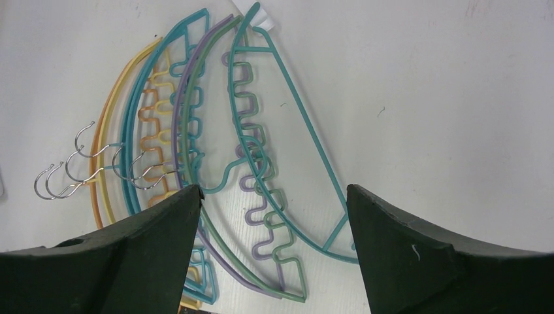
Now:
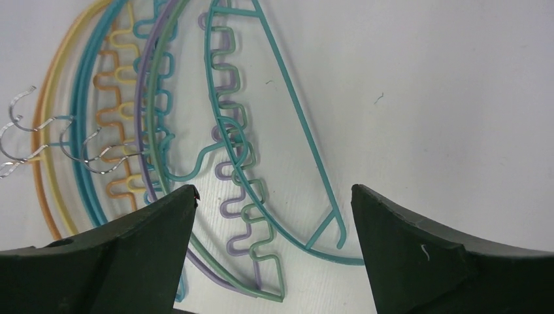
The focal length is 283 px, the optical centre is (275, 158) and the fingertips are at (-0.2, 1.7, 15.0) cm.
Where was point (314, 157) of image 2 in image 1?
[326, 168]
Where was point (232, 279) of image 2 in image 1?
[258, 281]
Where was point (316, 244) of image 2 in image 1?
[332, 246]
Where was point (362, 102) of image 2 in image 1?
[366, 116]
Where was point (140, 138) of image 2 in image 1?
[175, 158]
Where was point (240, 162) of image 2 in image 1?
[261, 174]
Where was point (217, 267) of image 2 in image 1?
[245, 271]
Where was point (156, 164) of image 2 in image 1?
[189, 180]
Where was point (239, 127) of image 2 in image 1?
[259, 144]
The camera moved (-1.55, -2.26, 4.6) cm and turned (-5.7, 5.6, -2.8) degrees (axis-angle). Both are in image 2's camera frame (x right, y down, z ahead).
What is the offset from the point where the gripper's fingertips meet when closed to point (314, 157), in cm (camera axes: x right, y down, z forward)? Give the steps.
In image 1: (326, 168)
Lens distortion: small
Corrected for the turn = (326, 168) rotated by (5.7, -5.6, 2.8) degrees = (298, 142)
Parallax in x = 298 - 314 = -16 px
Pixels from centre = 298 - 275 = 23 px
Depth = (focal length * move right - pixels from centre * move ahead) / parallax = (283 * (-1.55) - 23 * 4.6) / (-16) = (-438.65 - 105.8) / (-16) = -544.45 / (-16) = 34.0 cm
Right of the camera = (x - centre x) * depth / focal length = (314 - 275) * 34.0 / 283 = 4.7 cm
Down from the camera = (y - centre y) * depth / focal length = (157 - 158) * 34.0 / 283 = -0.1 cm
Offset = (right, down, depth) - fingertips = (4.7, -0.1, 34.0) - (-0.2, 1.7, 15.0) = (4.9, -1.8, 19.0) cm
Would closing now pinch that exact spot? no
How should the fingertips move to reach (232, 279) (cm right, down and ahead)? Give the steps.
In image 1: (258, 281)
Lens distortion: small
Corrected for the turn = (258, 281) rotated by (5.7, -5.6, 2.8) degrees = (226, 248)
Parallax in y = 248 - 279 = -31 px
Pixels from centre = 248 - 158 = 90 px
Depth = (focal length * move down - pixels from centre * move ahead) / parallax = (283 * (-2.26) - 90 * 4.6) / (-31) = (-639.58 - 414) / (-31) = -1053.58 / (-31) = 34.0 cm
Right of the camera = (x - centre x) * depth / focal length = (232 - 275) * 34.0 / 283 = -5.2 cm
Down from the camera = (y - centre y) * depth / focal length = (279 - 158) * 34.0 / 283 = 14.5 cm
Offset = (right, down, depth) - fingertips = (-5.2, 14.5, 34.0) - (-0.2, 1.7, 15.0) = (-5.0, 12.8, 19.0) cm
Would closing now pinch that exact spot? no
